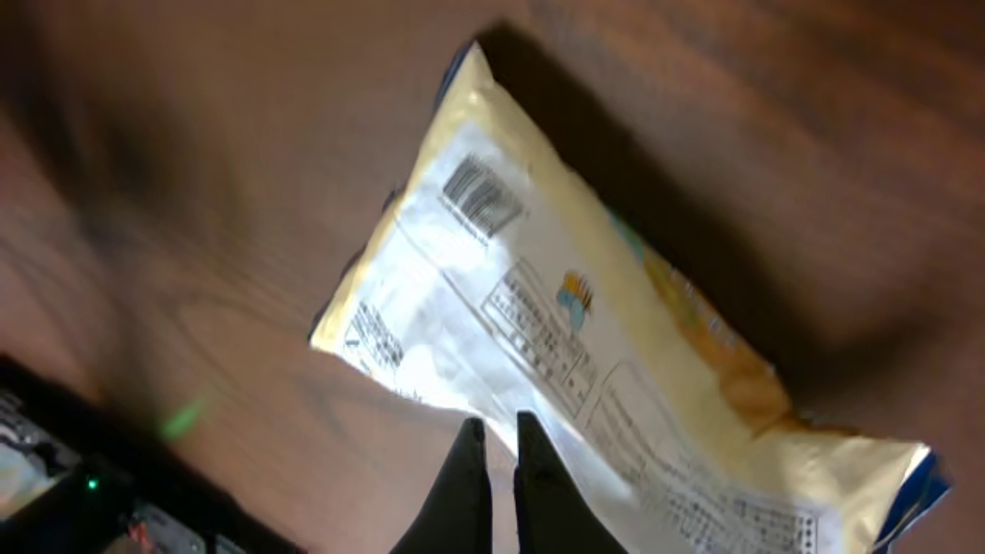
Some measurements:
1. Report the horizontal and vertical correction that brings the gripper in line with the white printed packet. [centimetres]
right by 0.6 centimetres and up by 0.6 centimetres
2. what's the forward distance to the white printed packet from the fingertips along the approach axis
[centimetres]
approximately 4.8 centimetres
